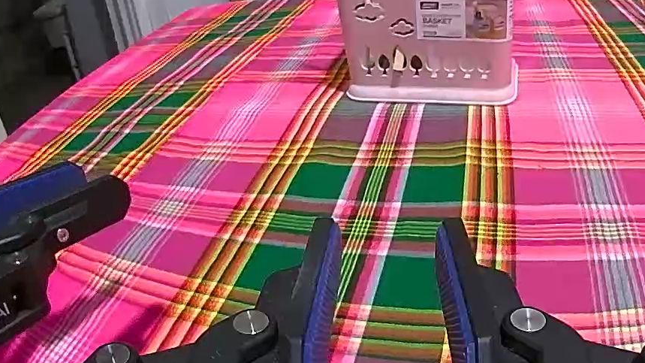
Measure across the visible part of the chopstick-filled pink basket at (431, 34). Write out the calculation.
Real span ≈ 13.9 cm
Opposite edges: (339, 14), (512, 12)
Apparent span = √((512 - 339)² + (14 - 12)²) = 173 px
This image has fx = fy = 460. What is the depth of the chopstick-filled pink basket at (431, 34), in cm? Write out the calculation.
Distance from the camera = focal length · real span / apparent span = 460 · 13.9 / 173 = 37.0 cm
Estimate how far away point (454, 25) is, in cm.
35.0
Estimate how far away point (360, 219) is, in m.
0.27
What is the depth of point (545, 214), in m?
0.25
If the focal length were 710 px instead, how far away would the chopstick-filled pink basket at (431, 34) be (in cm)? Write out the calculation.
Distance from the camera = focal length · real span / apparent span = 710 · 13.9 / 173 = 57.0 cm
